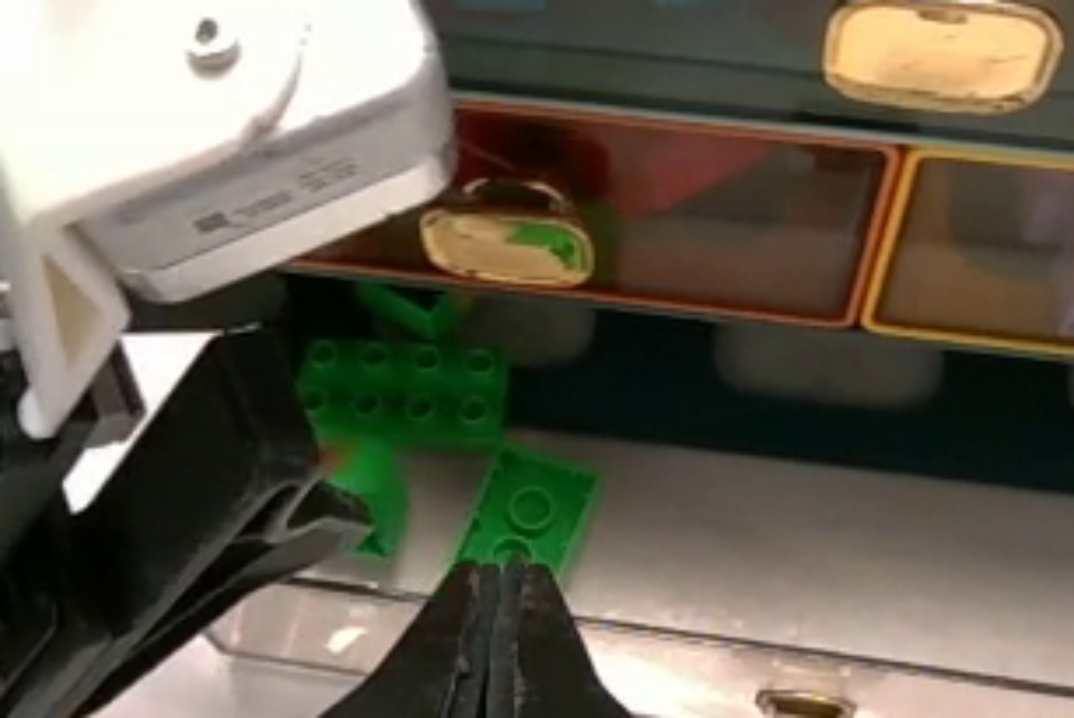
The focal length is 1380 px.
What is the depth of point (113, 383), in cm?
18.2
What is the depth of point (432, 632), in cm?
12.0
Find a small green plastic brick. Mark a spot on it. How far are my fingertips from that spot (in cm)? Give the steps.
Where the fingertips would meet: pixel (502, 597), depth ≈ 14.9 cm
Small green plastic brick: pixel (533, 513), depth ≈ 39.8 cm
Ahead = object depth - fingertip depth = 39.8 - 14.9 = 24.9 cm
Right of the fingertips ≈ -0.2 cm
Down from the fingertips ≈ 0.3 cm
Straight-line distance = √(ahead² + right² + down²) = √(24.9² + (-0.2)² + 0.3²) = 24.9 cm
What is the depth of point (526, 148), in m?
0.300
